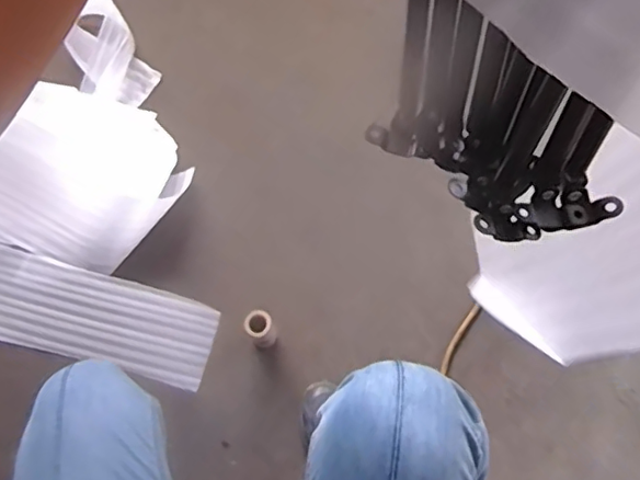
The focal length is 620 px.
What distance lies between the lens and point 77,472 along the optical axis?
2.007 feet

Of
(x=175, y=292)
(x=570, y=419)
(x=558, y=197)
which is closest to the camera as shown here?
(x=558, y=197)

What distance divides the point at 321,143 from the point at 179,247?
1.021 feet

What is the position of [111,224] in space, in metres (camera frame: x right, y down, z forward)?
(-0.304, -0.023, 0.897)

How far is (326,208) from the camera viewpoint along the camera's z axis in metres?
0.990

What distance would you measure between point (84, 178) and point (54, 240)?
107 mm

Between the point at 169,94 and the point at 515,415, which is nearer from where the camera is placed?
the point at 515,415

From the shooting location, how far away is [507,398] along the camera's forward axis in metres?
0.877

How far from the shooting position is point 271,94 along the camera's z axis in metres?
1.127

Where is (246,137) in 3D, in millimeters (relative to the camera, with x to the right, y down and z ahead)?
(-126, -175, 1051)

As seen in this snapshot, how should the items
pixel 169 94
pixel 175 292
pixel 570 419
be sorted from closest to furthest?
1. pixel 570 419
2. pixel 175 292
3. pixel 169 94

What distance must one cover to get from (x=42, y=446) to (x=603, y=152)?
593mm

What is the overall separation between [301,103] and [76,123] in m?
0.392

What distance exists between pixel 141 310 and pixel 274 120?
0.407 m

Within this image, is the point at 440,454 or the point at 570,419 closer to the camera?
the point at 440,454

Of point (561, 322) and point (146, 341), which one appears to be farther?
point (146, 341)

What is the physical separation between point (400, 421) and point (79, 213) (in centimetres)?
64.4

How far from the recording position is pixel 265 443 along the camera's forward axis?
847mm

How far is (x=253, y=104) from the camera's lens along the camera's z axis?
3.617ft

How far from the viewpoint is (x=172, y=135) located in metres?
1.002

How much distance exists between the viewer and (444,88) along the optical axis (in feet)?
0.936

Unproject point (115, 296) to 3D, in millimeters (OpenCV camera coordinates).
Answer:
(-305, 84, 918)

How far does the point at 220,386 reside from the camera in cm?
87.5
